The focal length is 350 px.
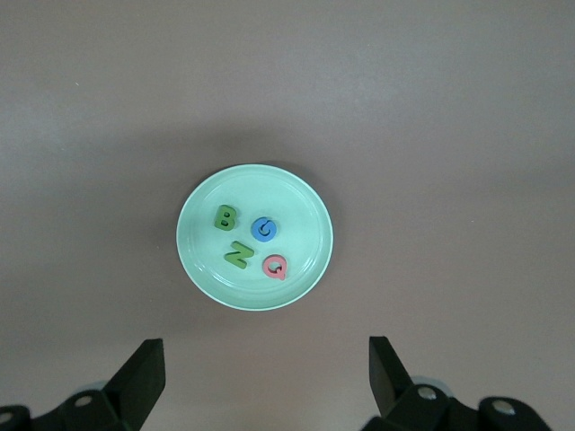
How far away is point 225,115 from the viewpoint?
42.1 cm

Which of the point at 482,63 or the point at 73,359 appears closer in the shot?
the point at 482,63

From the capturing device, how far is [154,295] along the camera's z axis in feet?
1.589

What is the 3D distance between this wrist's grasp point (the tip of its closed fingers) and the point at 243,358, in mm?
388

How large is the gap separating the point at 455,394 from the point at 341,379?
18.7 centimetres

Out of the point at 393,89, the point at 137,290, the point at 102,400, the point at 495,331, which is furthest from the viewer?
the point at 495,331

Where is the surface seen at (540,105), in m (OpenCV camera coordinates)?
(0.311, -0.138, 0.426)

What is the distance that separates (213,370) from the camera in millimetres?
521

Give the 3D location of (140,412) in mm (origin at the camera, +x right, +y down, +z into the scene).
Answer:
(-54, 71, 124)

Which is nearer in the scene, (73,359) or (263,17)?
(263,17)

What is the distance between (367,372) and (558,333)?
0.294 metres

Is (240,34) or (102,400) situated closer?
(102,400)

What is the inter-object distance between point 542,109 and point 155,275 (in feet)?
1.784

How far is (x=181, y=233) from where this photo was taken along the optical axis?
435 mm

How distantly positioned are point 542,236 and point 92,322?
2.108ft

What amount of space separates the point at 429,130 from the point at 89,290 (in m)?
0.501

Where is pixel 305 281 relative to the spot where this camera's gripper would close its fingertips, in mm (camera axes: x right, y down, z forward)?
(32, 27, 304)

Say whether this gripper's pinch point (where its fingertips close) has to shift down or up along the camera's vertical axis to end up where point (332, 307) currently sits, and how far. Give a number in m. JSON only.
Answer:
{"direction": "down", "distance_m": 0.070}

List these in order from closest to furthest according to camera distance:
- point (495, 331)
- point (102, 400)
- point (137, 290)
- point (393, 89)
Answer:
point (102, 400) < point (393, 89) < point (137, 290) < point (495, 331)

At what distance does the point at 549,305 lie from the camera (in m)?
0.506

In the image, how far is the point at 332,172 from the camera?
1.456 feet

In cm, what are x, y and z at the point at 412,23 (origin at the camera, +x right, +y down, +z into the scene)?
(14.2, -22.3, 39.8)

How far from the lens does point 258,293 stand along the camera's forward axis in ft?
1.561

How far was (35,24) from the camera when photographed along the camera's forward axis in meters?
0.387

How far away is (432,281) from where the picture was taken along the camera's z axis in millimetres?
490

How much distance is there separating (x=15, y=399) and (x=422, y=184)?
26.54 inches

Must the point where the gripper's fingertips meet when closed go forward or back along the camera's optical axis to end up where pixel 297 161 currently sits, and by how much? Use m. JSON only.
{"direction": "forward", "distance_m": 0.275}
